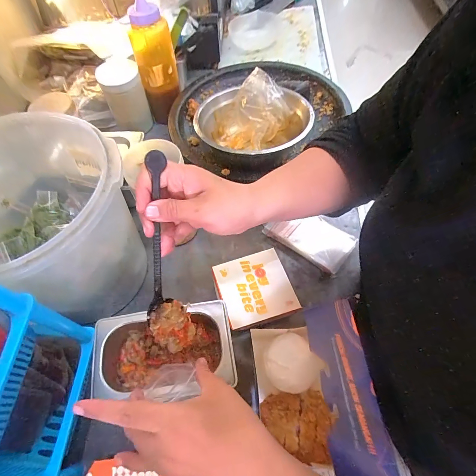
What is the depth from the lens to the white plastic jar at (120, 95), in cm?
66.7
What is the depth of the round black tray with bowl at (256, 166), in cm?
58.8
